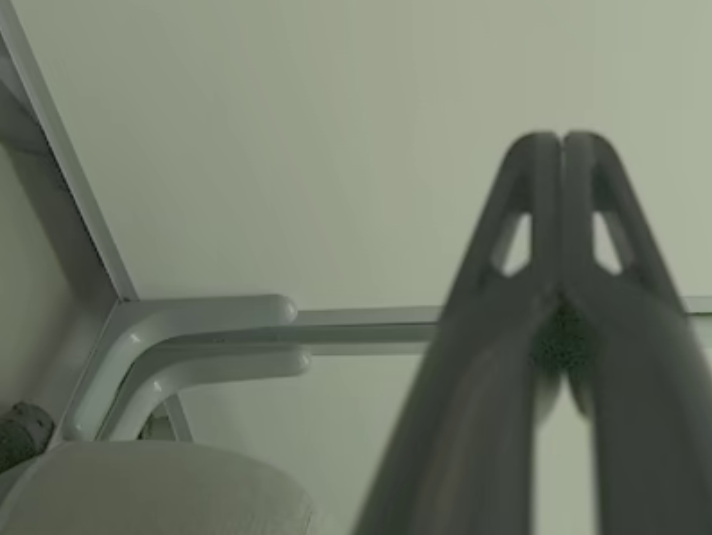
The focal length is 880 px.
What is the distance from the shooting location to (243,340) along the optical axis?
3.411 feet

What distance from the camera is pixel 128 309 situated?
3.329 ft

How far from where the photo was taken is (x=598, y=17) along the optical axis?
679mm

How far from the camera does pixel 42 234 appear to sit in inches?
38.84

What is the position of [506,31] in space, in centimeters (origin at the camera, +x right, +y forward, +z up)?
(12.1, 70.6, 19.3)

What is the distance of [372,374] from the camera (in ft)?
3.412

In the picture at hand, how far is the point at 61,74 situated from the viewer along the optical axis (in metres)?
0.822

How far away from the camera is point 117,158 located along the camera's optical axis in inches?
34.63

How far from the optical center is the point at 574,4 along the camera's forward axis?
2.217 feet

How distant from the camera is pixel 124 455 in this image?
77.5 cm
